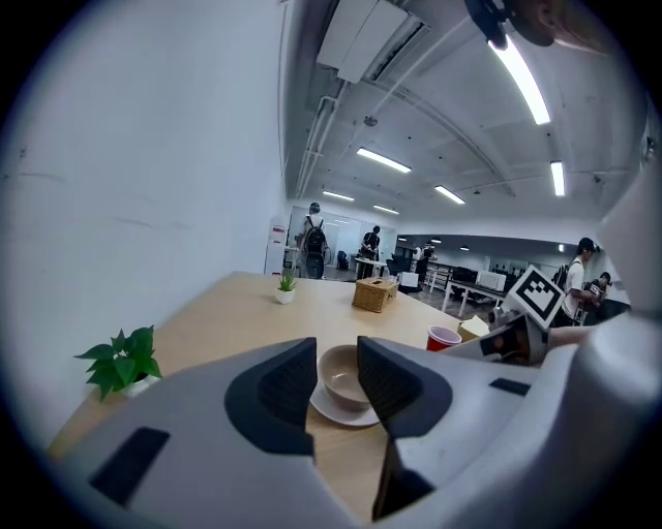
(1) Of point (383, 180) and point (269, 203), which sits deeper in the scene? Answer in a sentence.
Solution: It's point (383, 180).
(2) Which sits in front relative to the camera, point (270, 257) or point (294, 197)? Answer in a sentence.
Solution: I'd say point (270, 257).
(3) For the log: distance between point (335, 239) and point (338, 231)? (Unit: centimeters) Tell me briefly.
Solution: Approximately 28 cm.
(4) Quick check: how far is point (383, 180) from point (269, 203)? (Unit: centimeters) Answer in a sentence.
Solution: They're about 399 cm apart.
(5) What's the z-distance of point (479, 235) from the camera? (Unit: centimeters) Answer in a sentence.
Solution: It's 362 cm away.
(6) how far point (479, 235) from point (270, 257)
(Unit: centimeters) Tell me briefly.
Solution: About 552 cm.
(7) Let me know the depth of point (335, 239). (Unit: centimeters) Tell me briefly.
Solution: Looks like 533 cm.
